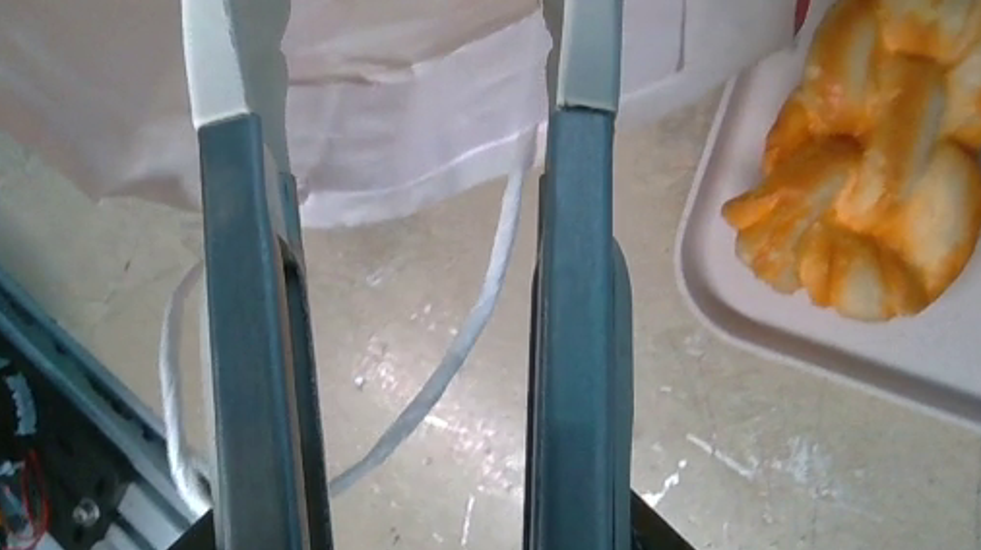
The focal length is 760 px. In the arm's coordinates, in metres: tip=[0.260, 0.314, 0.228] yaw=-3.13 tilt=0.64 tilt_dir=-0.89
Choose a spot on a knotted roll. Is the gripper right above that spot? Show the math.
Knotted roll: pixel (873, 93)
Going straight down, the gripper lands at: (428, 521)
Gap right in the image ≈ 0.067 m
Gap up in the image ≈ 0.085 m
Image right, in the arm's axes = (cos(yaw), sin(yaw)) = (cos(-3.13), sin(-3.13)) = (-1.000, -0.012)
Image up, in the arm's axes = (-sin(yaw), cos(yaw)) = (0.012, -1.000)
Move = gap right × image right + gap up × image up = 0.067 × (-1.000, -0.012) + 0.085 × (0.012, -1.000) = (-0.066, -0.086) m
Target = tip + move = (0.260, 0.314) + (-0.066, -0.086) = (0.194, 0.228) m
Distance to move = √((-0.066)² + (-0.086)²) = 0.108 m
Lined up (within 0.02 m)? 0.108 ≥ 0.02, so no
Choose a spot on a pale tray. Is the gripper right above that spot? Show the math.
Pale tray: pixel (960, 366)
Going straight down, the gripper lands at: (428, 521)
Gap right in the image ≈ 0.093 m
Gap up in the image ≈ -0.003 m
Image right, in the arm's axes = (cos(yaw), sin(yaw)) = (cos(-3.13), sin(-3.13)) = (-1.000, -0.012)
Image up, in the arm's axes = (-sin(yaw), cos(yaw)) = (0.012, -1.000)
Move = gap right × image right + gap up × image up = 0.093 × (-1.000, -0.012) + (-0.003) × (0.012, -1.000) = (-0.093, 0.002) m
Target = tip + move = (0.260, 0.314) + (-0.093, 0.002) = (0.167, 0.316) m
Distance to move = √((-0.093)² + 0.002²) = 0.093 m
Lined up (within 0.02 m)? 0.093 ≥ 0.02, so no
